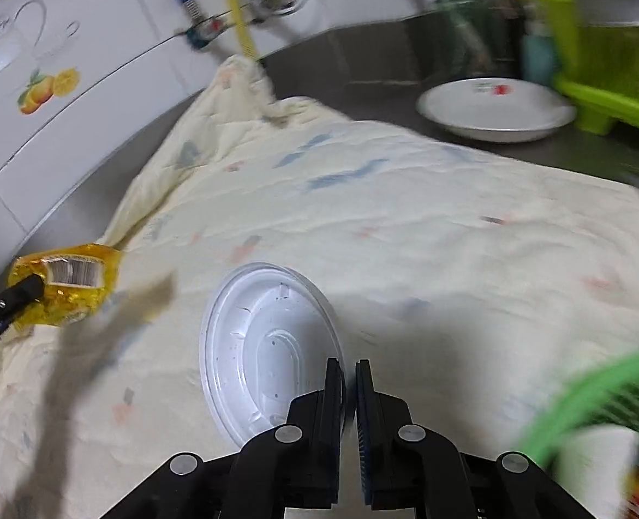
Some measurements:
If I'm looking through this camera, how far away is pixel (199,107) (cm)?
43.5 centimetres

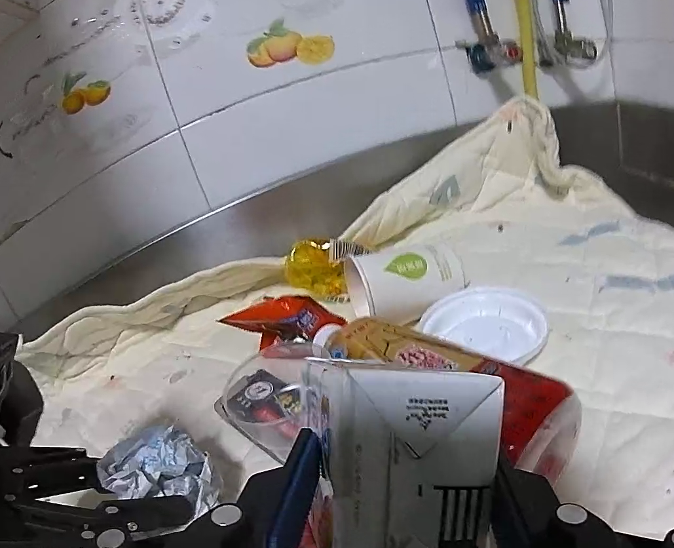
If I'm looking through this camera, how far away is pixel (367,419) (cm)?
8.9 centimetres

